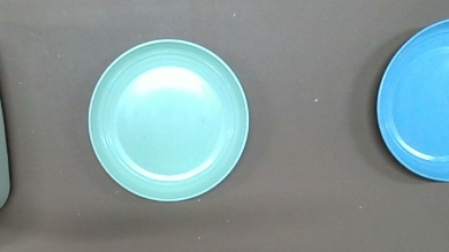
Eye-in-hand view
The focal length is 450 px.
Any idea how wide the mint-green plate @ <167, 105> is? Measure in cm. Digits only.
19.9
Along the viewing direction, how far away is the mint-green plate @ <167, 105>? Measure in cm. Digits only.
56.9
